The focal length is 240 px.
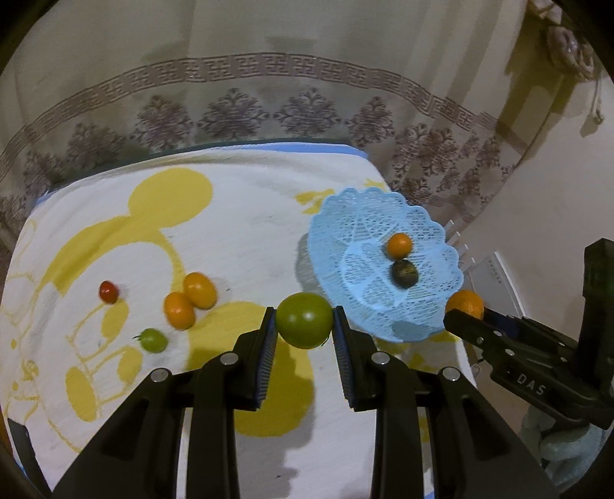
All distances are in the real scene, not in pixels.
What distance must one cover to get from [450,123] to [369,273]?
1.396 ft

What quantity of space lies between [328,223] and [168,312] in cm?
21.8

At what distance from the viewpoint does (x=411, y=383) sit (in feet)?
0.207

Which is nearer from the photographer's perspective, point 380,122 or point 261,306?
point 261,306

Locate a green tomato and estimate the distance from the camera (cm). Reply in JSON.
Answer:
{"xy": [304, 324], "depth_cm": 10.8}

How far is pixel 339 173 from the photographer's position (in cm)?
39.5

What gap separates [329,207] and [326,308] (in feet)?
0.657

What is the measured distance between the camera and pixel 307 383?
22.5 centimetres

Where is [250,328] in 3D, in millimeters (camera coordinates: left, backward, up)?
(61, -249, -83)

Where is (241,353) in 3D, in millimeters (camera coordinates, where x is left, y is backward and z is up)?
(25, -85, -39)

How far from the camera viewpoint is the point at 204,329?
239mm

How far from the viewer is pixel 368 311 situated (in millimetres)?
272

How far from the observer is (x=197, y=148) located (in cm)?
42.5

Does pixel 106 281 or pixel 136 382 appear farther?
pixel 106 281

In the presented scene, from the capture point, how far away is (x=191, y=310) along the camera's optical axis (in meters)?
0.229

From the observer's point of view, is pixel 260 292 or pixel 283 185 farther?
pixel 283 185

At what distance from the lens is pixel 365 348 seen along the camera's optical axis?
8.9cm

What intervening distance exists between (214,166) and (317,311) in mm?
361
